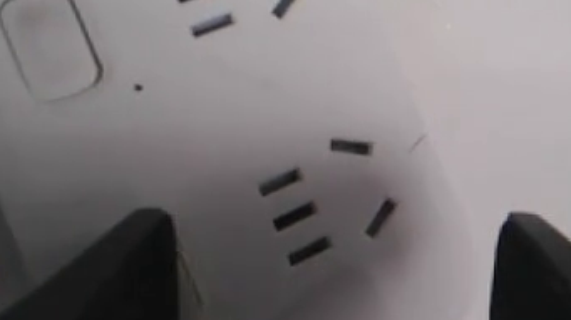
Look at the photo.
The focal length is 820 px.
Which direction should a lid resting on the power strip at 295,136 be shifted in the image to cover the switches at 51,42 instead, left or right? left
If a cursor that belongs on the switches at 51,42 sat on the power strip at 295,136 instead, which way would it be off, right or left? right
Tearing strips off a print of this image starting at its bottom, which of the switches at 51,42 or the power strip at 295,136 is torn away first? the power strip
